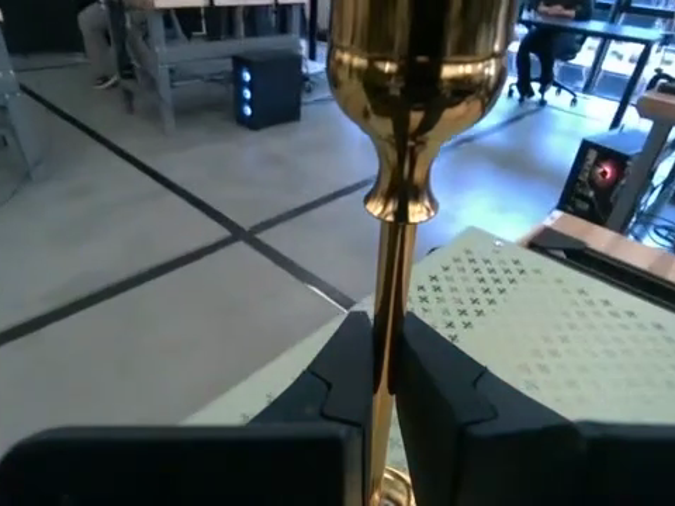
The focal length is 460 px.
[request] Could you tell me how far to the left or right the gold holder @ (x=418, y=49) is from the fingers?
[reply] right 0.002 m
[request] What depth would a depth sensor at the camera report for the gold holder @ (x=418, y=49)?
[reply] 0.070 m
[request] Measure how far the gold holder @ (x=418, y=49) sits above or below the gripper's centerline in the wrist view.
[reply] up 0.062 m
